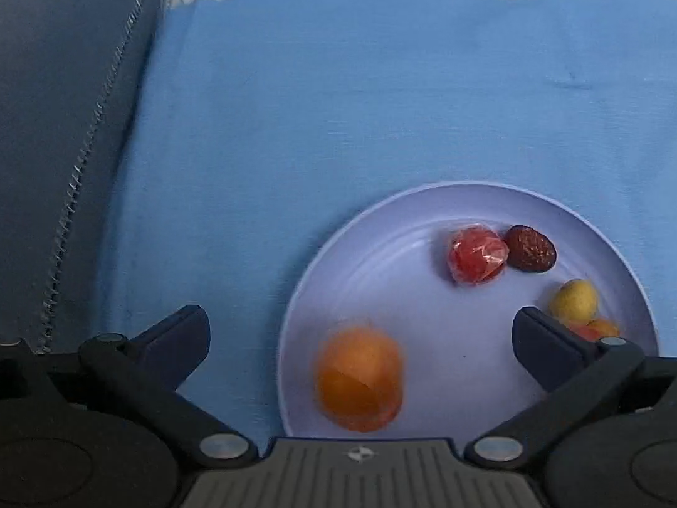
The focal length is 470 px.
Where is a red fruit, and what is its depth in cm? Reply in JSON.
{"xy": [477, 253], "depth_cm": 23.4}
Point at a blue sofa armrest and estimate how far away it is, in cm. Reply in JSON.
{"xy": [14, 43], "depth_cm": 18.7}
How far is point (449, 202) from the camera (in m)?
0.255
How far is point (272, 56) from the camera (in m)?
0.339
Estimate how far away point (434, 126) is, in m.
0.308
